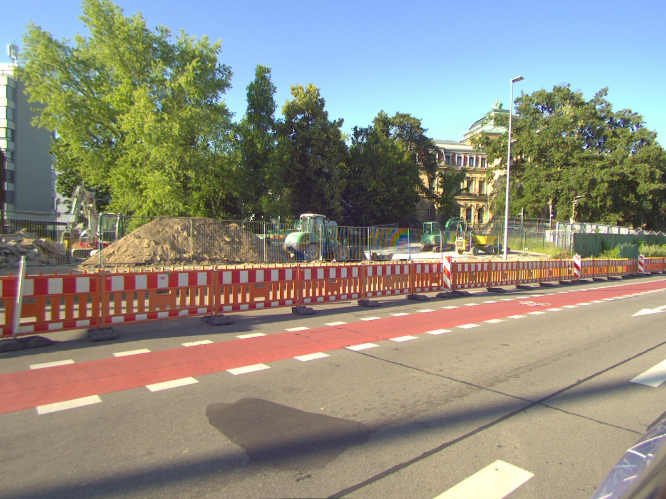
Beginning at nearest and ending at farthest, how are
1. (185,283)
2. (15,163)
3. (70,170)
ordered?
(185,283) → (70,170) → (15,163)

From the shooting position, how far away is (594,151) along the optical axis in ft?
178

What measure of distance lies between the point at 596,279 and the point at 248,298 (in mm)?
18780

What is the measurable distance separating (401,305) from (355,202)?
35.8 m

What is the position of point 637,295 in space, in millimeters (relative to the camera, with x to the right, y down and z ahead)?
(9930, 1435, 14148)

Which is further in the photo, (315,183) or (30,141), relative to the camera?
(30,141)

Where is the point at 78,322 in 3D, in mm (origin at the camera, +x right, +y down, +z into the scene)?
(-4284, 1182, 6722)

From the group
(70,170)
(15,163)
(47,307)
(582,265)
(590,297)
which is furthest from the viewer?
(15,163)

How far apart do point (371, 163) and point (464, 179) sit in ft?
114

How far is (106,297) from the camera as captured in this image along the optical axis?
10.0 meters

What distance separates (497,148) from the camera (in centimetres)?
6661

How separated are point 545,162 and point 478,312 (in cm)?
5487

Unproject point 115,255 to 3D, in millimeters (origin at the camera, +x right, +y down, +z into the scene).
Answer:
(-8830, 221, 16274)

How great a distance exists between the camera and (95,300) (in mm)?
9571

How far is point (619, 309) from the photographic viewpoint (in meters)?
10.7

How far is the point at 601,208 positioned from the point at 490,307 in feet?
172

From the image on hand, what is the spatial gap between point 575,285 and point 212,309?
1507cm

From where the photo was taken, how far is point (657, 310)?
10427 millimetres

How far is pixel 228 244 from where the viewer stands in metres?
19.3

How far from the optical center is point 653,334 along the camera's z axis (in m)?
7.58

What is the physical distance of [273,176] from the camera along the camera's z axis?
39.4 metres

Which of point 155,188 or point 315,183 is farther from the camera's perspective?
point 315,183

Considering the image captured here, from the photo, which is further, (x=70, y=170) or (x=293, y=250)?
(x=70, y=170)
